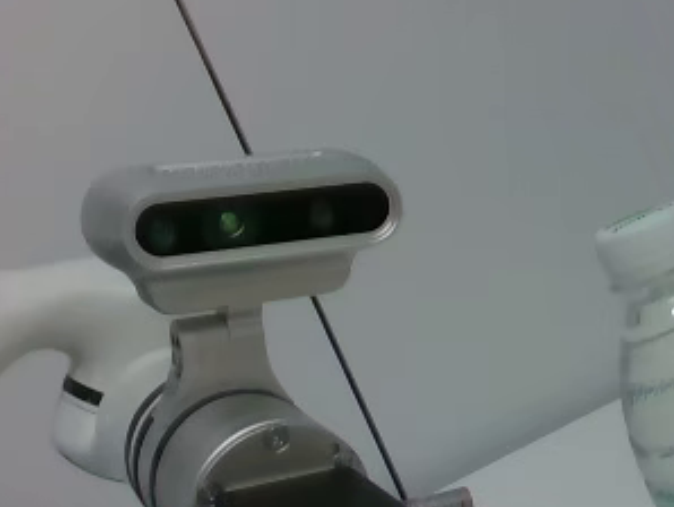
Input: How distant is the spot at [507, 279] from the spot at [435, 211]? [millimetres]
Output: 66 mm.
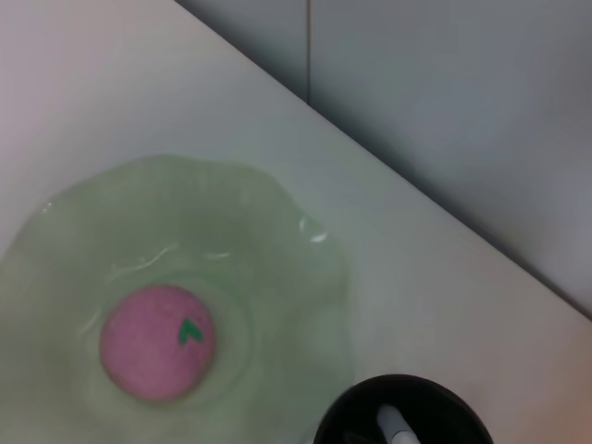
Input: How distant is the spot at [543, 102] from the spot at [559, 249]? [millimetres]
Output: 112 mm.
